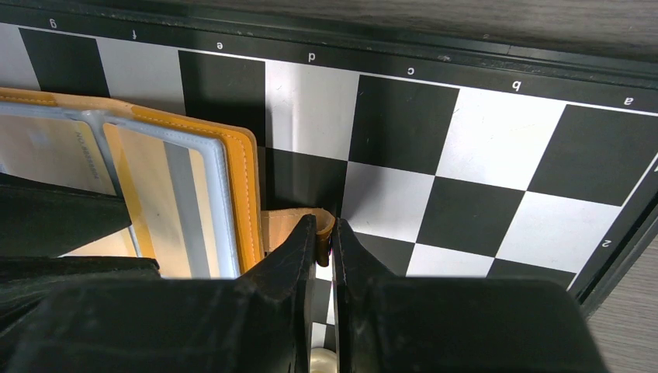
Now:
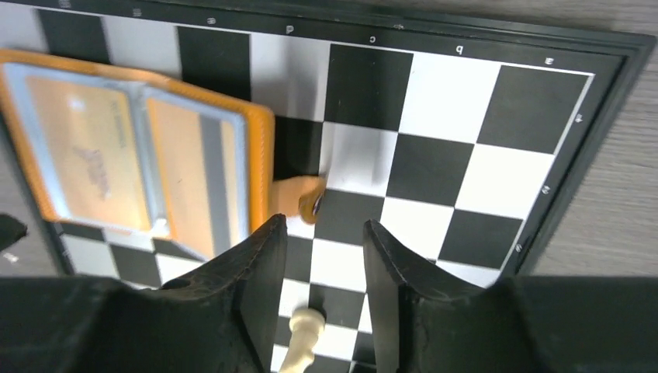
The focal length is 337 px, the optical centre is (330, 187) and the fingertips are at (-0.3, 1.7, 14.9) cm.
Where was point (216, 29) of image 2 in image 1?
[225, 55]
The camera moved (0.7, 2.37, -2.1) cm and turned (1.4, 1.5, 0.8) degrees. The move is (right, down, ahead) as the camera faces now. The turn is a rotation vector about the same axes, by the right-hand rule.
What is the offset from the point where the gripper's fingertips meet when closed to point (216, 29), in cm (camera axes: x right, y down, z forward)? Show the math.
Match in image 1: (225, 55)
Lens distortion: small
Without the rotation = (225, 55) rotated by (-1.4, -1.5, -0.8) degrees = (214, 65)
Parallax in y = 65 - 29 = 36 px
Pixels from centre = 65 - 187 = -122 px
Depth = (focal length · move down - pixels from centre · move ahead) / parallax = (337 · 2.37 - (-122) · (-2.1)) / 36 = (798.69 - 256.2) / 36 = 542.49 / 36 = 15.1 cm
Right of the camera ≈ -5.2 cm
Down from the camera ≈ -7.2 cm
Offset = (right, down, depth) - fingertips = (-5.2, -7.2, 15.1) - (-0.3, 1.7, 14.9) = (-4.9, -8.9, 0.2) cm
Between the fingers? no
